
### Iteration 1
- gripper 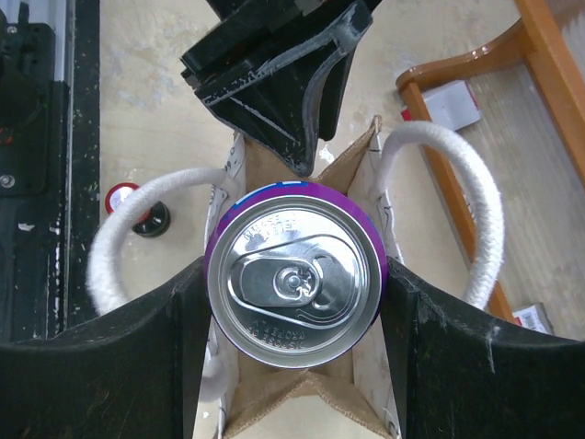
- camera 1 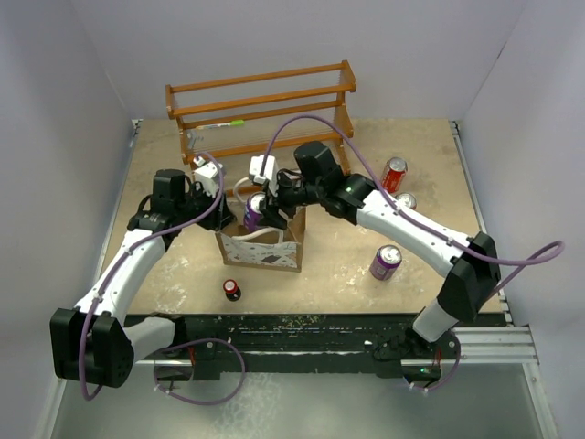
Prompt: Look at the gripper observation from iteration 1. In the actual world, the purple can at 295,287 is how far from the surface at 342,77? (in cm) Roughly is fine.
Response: 15 centimeters


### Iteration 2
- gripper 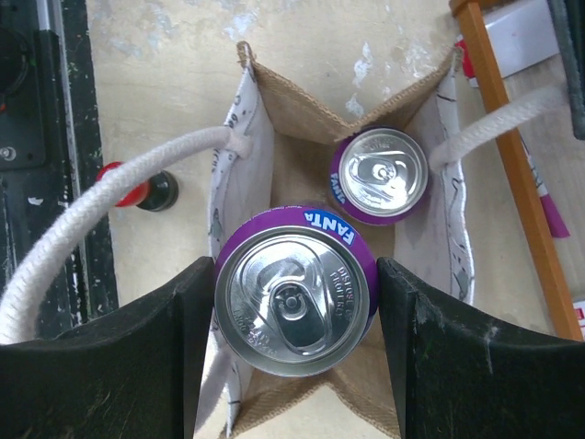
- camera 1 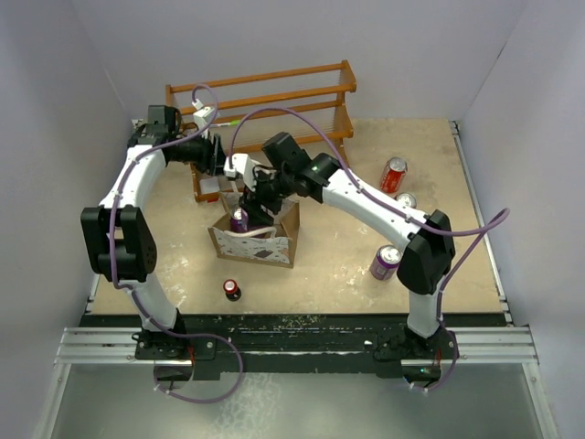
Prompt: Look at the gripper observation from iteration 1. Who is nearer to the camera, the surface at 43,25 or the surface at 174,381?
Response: the surface at 174,381

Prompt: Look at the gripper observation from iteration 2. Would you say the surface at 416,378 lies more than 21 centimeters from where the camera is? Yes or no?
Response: no


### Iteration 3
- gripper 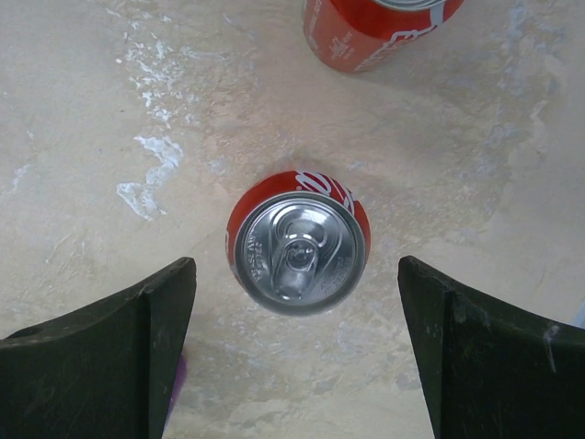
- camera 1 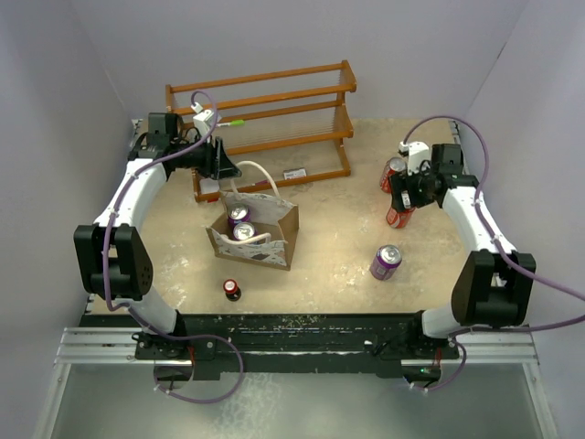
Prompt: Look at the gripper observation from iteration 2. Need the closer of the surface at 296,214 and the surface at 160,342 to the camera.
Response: the surface at 160,342

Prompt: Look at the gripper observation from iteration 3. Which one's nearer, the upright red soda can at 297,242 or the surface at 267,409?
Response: the upright red soda can at 297,242

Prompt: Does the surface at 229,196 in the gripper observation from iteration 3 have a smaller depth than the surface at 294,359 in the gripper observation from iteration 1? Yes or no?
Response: no

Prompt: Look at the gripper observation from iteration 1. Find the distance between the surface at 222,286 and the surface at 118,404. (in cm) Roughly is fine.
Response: 5 centimeters

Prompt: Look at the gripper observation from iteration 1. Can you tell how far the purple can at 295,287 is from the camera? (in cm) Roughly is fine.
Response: 11 centimeters

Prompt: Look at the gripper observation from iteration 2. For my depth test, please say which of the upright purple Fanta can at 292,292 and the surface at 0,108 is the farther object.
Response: the surface at 0,108

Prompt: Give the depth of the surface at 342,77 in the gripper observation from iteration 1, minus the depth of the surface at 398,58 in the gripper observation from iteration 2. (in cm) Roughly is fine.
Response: -12 centimeters

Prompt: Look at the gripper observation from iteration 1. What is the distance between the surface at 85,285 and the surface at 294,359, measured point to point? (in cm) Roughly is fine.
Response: 35 centimeters

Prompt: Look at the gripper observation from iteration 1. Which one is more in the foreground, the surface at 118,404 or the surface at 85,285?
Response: the surface at 118,404

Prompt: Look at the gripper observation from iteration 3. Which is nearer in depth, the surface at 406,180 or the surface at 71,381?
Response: the surface at 71,381

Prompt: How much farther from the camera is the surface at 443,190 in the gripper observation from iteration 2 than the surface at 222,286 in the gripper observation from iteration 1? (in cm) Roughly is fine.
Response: 9 centimeters

